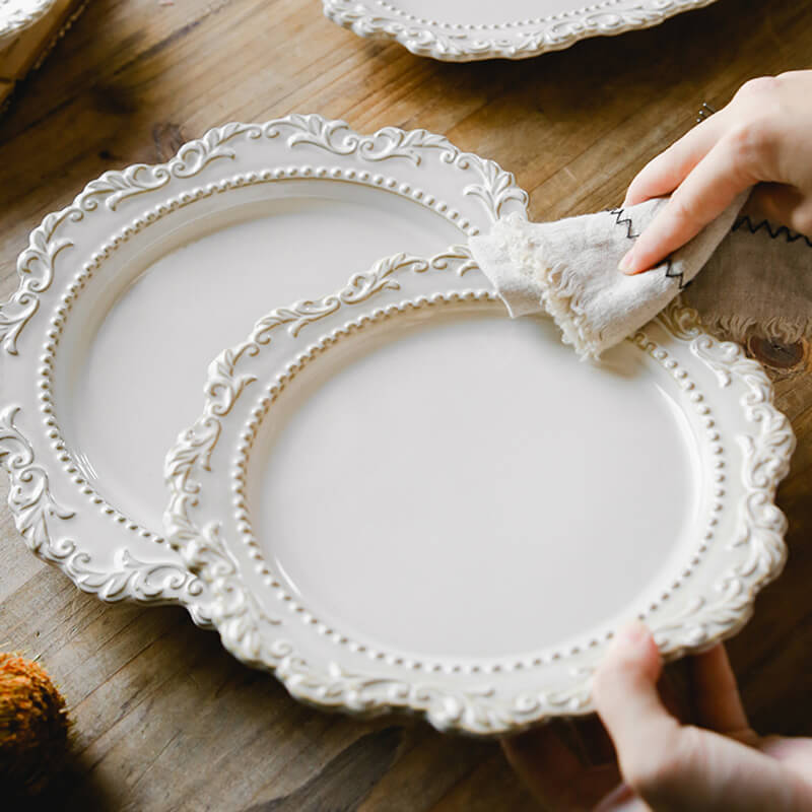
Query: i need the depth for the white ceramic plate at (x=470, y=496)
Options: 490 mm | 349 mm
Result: 490 mm
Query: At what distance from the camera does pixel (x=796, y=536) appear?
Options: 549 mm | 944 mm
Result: 549 mm
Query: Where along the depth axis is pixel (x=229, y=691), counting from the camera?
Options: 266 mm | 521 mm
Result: 521 mm
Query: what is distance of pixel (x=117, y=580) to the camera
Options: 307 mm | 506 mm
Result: 506 mm
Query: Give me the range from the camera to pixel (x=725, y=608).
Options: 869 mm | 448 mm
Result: 448 mm
